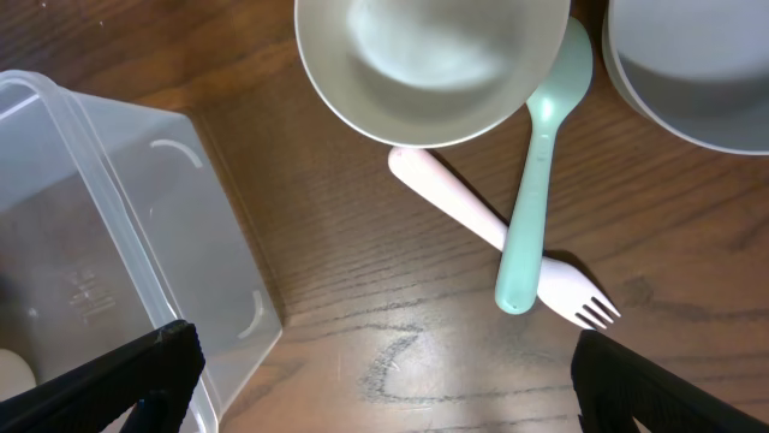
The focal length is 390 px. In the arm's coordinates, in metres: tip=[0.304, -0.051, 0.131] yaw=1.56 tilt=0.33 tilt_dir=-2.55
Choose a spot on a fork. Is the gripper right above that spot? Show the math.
Fork: pixel (570, 294)
Going straight down, the gripper lands at: (427, 236)
Gap right in the picture ≈ 0.080 m
Gap up in the picture ≈ -0.027 m
Picture right, in the arm's axes = (cos(yaw), sin(yaw)) = (cos(1.56), sin(1.56)) = (0.011, 1.000)
Picture up, in the arm's axes = (-sin(yaw), cos(yaw)) = (-1.000, 0.011)
Move = gap right · picture right + gap up · picture up = 0.080 · (0.011, 1.000) + (-0.027) · (-1.000, 0.011) = (0.028, 0.080) m
Target = tip + move = (0.304, -0.051) + (0.028, 0.080) = (0.332, 0.029) m
Distance to move = √(0.028² + 0.080²) = 0.085 m
Lined up (within 0.02 m)? 0.085 ≥ 0.02, so no
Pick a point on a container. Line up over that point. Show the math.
Container: pixel (126, 259)
Going straight down, the gripper lands at: (427, 236)
Gap right in the picture ≈ -0.108 m
Gap up in the picture ≈ 0.008 m, ignoring height (the point only appears below the landing spot because of the viewpoint)
Picture right, in the arm's axes = (cos(yaw), sin(yaw)) = (cos(1.56), sin(1.56)) = (0.011, 1.000)
Picture up, in the arm's axes = (-sin(yaw), cos(yaw)) = (-1.000, 0.011)
Move = gap right · picture right + gap up · picture up = -0.108 · (0.011, 1.000) + 0.008 · (-1.000, 0.011) = (-0.009, -0.108) m
Target = tip + move = (0.304, -0.051) + (-0.009, -0.108) = (0.295, -0.159) m
Distance to move = √((-0.009)² + (-0.108)²) = 0.108 m
Lined up before moving (within 0.02 m)? 0.108 ≥ 0.02, so no
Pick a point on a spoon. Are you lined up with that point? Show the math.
Spoon: pixel (559, 94)
Going straight down, the gripper lands at: (427, 236)
Gap right in the picture ≈ 0.066 m
Gap up in the picture ≈ 0.080 m
Picture right, in the arm's axes = (cos(yaw), sin(yaw)) = (cos(1.56), sin(1.56)) = (0.011, 1.000)
Picture up, in the arm's axes = (-sin(yaw), cos(yaw)) = (-1.000, 0.011)
Move = gap right · picture right + gap up · picture up = 0.066 · (0.011, 1.000) + 0.080 · (-1.000, 0.011) = (-0.079, 0.067) m
Target = tip + move = (0.304, -0.051) + (-0.079, 0.067) = (0.225, 0.016) m
Distance to move = √((-0.079)² + 0.067²) = 0.104 m
Lined up (within 0.02 m)? 0.104 ≥ 0.02, so no
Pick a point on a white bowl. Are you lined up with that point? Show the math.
White bowl: pixel (425, 67)
Going straight down, the gripper lands at: (427, 236)
Gap right in the picture ≈ -0.003 m
Gap up in the picture ≈ 0.095 m
Picture right, in the arm's axes = (cos(yaw), sin(yaw)) = (cos(1.56), sin(1.56)) = (0.011, 1.000)
Picture up, in the arm's axes = (-sin(yaw), cos(yaw)) = (-1.000, 0.011)
Move = gap right · picture right + gap up · picture up = -0.003 · (0.011, 1.000) + 0.095 · (-1.000, 0.011) = (-0.095, -0.002) m
Target = tip + move = (0.304, -0.051) + (-0.095, -0.002) = (0.209, -0.053) m
Distance to move = √((-0.095)² + (-0.002)²) = 0.095 m
Lined up (within 0.02 m)? 0.095 ≥ 0.02, so no
